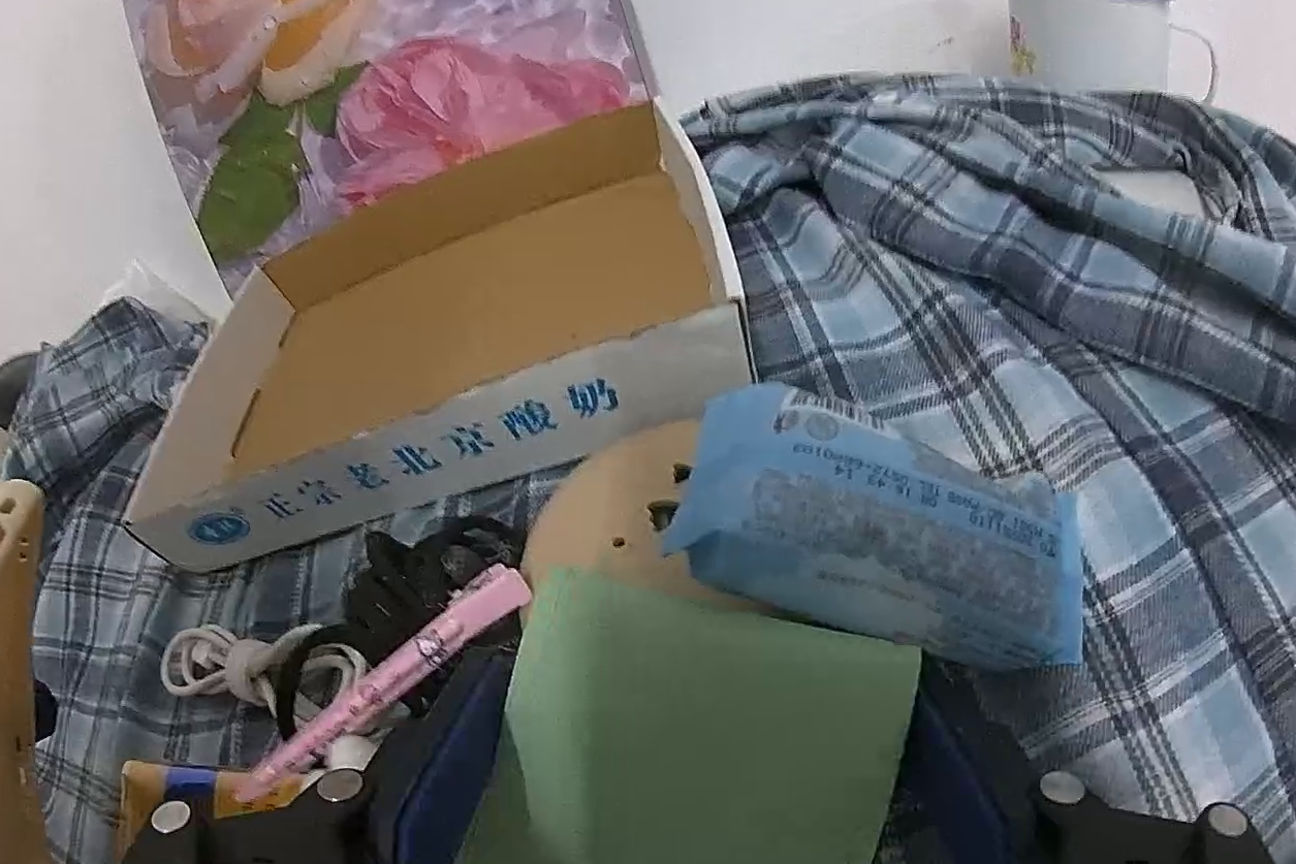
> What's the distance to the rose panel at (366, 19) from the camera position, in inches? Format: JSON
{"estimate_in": 9.0}
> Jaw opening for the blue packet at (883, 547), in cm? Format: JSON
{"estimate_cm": 3.7}
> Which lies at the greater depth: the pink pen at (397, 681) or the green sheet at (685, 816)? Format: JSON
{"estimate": "pink pen"}
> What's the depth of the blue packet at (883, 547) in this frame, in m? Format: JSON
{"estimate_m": 0.106}
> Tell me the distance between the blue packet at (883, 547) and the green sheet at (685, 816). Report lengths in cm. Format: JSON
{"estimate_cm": 5.7}
